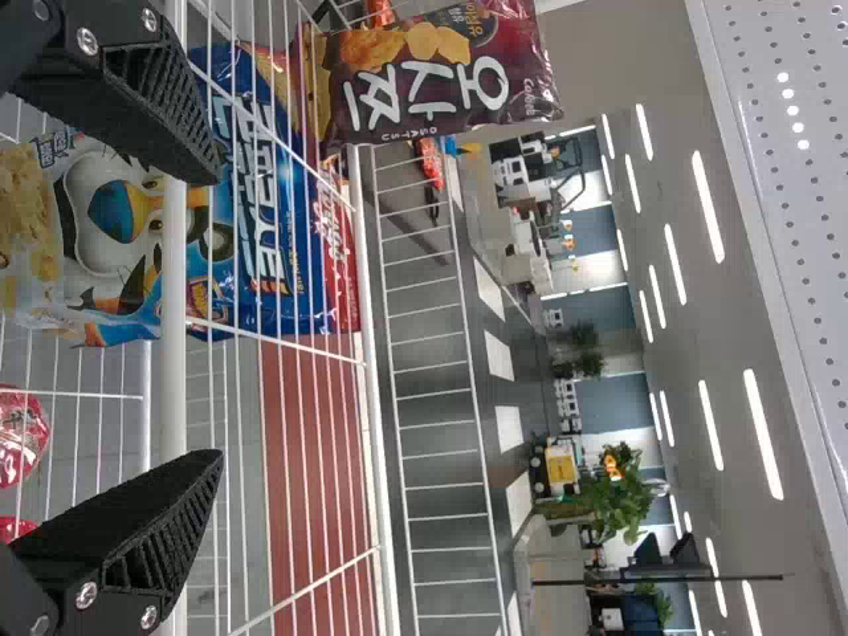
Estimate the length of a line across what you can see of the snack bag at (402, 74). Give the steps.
True span ≈ 22.5 cm
Endpoints: (310, 87), (546, 56)
Span in pixels = √((546 - 310)² + (87 - 56)²) = 238 px
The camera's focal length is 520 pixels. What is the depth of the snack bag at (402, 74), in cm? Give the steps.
Depth = focal length × true span / span in pixels = 520 × 22.5 / 238 = 49.2 cm
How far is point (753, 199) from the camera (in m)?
0.417
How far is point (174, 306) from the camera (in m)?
0.270
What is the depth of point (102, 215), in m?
0.435
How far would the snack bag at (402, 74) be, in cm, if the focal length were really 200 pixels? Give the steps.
Depth = focal length × true span / span in pixels = 200 × 22.5 / 238 = 18.9 cm
